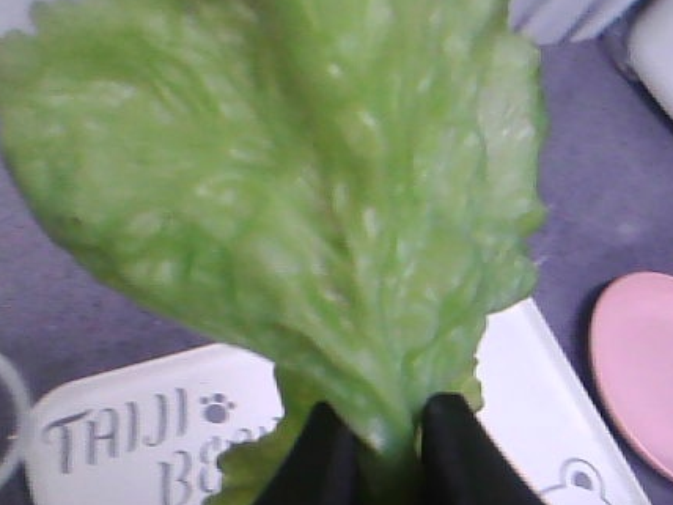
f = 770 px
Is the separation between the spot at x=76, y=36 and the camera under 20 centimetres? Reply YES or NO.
YES.
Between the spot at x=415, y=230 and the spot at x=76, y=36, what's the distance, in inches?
Straight line: 2.1 inches.
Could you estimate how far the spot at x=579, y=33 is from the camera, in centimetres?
87.6 centimetres from the camera.
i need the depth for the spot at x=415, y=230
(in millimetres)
Looks like 112 millimetres.
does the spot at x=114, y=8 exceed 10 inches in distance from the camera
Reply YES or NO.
NO.
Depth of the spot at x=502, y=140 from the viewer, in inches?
4.9 inches.
